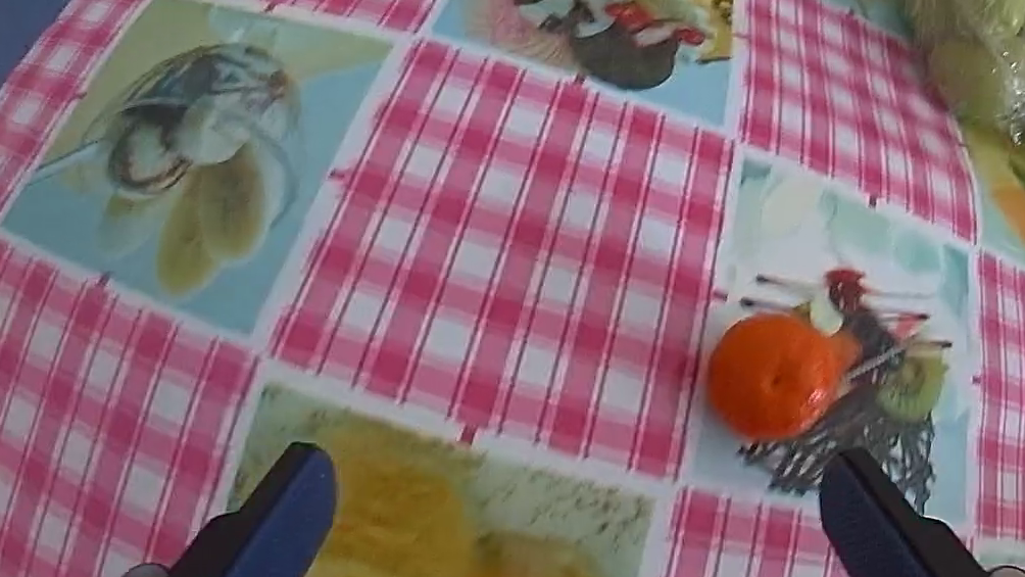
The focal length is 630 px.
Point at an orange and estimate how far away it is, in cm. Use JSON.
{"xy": [774, 369], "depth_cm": 16.2}
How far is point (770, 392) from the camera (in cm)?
16.2
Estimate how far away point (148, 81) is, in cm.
18.7
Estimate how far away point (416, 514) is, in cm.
15.5
